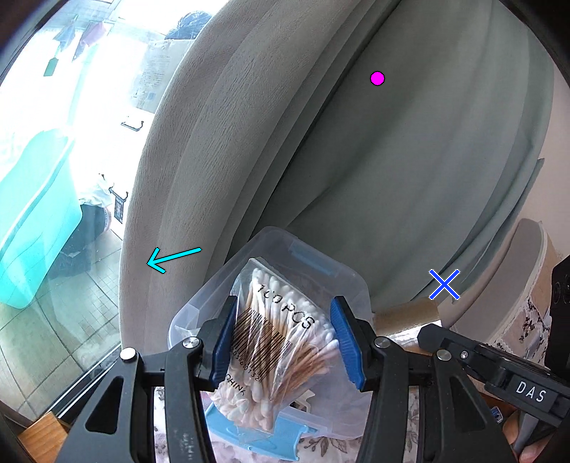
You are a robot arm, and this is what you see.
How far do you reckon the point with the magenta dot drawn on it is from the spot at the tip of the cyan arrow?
51 centimetres

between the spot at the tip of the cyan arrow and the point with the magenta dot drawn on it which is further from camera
the point with the magenta dot drawn on it

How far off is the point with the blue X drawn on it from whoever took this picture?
47 centimetres

